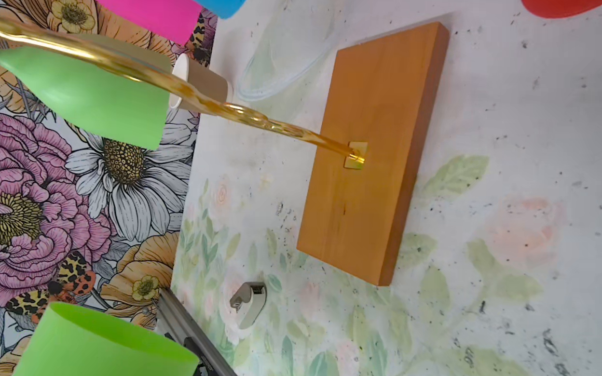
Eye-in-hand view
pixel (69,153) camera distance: 25.2 inches
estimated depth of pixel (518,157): 9.3 inches
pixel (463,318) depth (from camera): 9.4 inches
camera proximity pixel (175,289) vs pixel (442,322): Pixel (442,322)
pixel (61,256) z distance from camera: 25.4 inches
